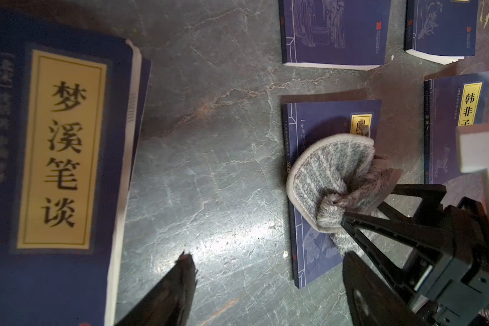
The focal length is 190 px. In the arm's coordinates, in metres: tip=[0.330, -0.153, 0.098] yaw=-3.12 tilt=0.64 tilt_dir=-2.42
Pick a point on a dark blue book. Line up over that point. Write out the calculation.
Dark blue book: at (457, 96)
Spot straight below the gripper: (221, 207)
Error right in the image ≈ 0.415 m
Error up in the image ≈ 0.123 m
Image right, in the arm's axes = (cos(yaw), sin(yaw)) = (cos(-3.12), sin(-3.12)) = (-1.000, -0.022)
Image up, in the arm's axes = (-sin(yaw), cos(yaw)) = (0.022, -1.000)
Move = error right × image right + error up × image up = 0.415 × (-1.000, -0.022) + 0.123 × (0.022, -1.000) = (-0.412, -0.132) m
Goal = tip + move = (0.330, -0.153) + (-0.412, -0.132) = (-0.082, -0.285) m
Length of the move = √((-0.412)² + (-0.132)²) = 0.433 m
Lined up before moving (within 0.02 m)? 0.433 ≥ 0.02, so no
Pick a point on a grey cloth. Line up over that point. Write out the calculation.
Grey cloth: at (340, 179)
Spot straight below the gripper: (221, 207)
Error right in the image ≈ 0.130 m
Error up in the image ≈ 0.014 m
Image right, in the arm's axes = (cos(yaw), sin(yaw)) = (cos(-3.12), sin(-3.12)) = (-1.000, -0.022)
Image up, in the arm's axes = (-sin(yaw), cos(yaw)) = (0.022, -1.000)
Move = error right × image right + error up × image up = 0.130 × (-1.000, -0.022) + 0.014 × (0.022, -1.000) = (-0.130, -0.017) m
Goal = tip + move = (0.330, -0.153) + (-0.130, -0.017) = (0.200, -0.170) m
Length of the move = √((-0.130)² + (-0.017)²) = 0.131 m
Lined up before moving (within 0.02 m)? 0.131 ≥ 0.02, so no
